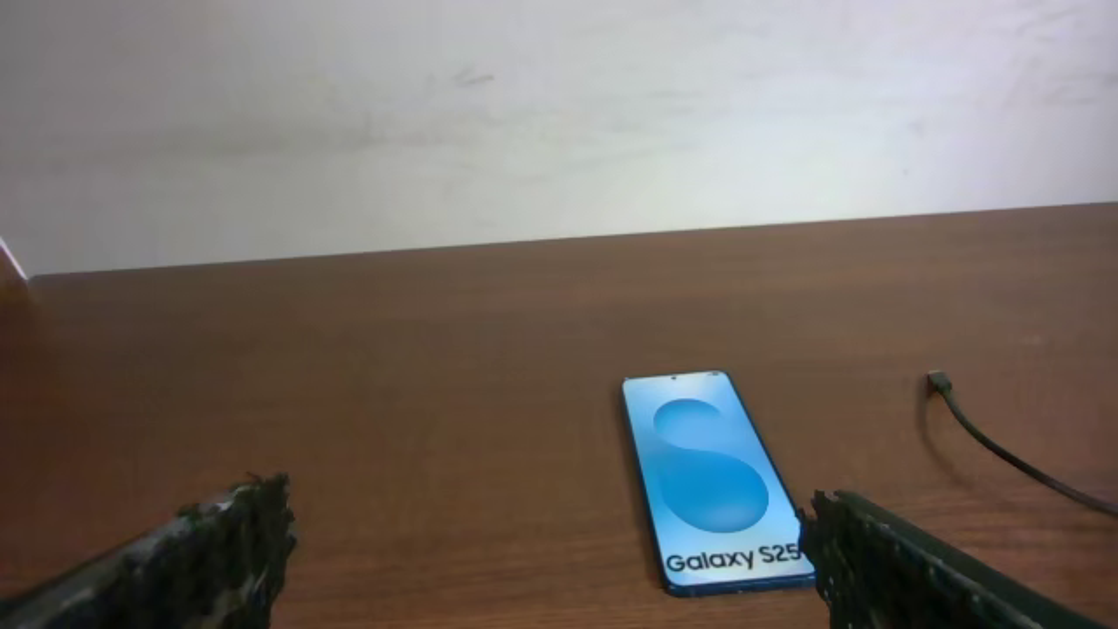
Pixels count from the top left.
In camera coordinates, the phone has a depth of 30.2 cm.
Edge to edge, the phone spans 7.5 cm.
